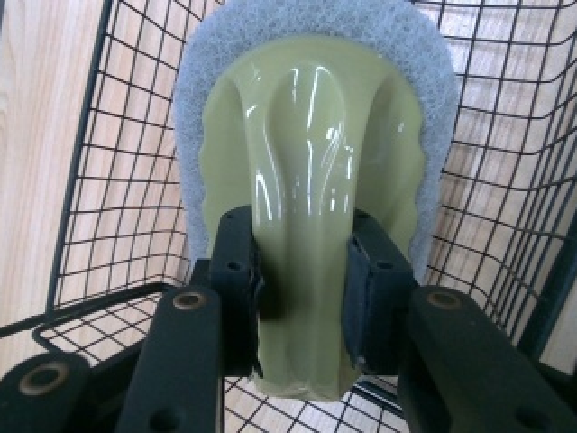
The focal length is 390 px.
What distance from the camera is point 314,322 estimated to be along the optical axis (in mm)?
89

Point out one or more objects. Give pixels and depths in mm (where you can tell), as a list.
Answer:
- scrubber (311, 109): 84 mm
- basket (107, 181)

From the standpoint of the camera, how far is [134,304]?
8.81 inches

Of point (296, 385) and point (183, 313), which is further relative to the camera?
point (296, 385)

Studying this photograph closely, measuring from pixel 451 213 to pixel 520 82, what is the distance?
5.4 cm

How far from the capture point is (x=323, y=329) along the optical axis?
3.52 inches

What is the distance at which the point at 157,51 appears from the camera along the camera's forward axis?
0.696 ft

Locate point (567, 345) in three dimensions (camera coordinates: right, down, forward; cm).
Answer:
(10.3, 4.8, 15.5)

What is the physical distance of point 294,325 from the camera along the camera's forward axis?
9.0 cm

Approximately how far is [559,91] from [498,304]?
8.2cm

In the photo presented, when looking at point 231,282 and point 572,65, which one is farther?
point 572,65

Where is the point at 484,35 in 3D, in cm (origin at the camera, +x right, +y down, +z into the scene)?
(7.6, -7.1, 15.8)

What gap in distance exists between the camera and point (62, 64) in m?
0.244

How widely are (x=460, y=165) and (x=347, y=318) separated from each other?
10.4cm

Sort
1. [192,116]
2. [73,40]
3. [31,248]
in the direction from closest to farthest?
[192,116] < [73,40] < [31,248]

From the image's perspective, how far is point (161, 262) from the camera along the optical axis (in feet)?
0.710

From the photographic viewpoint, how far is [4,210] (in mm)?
273

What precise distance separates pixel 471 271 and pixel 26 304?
28.9 centimetres
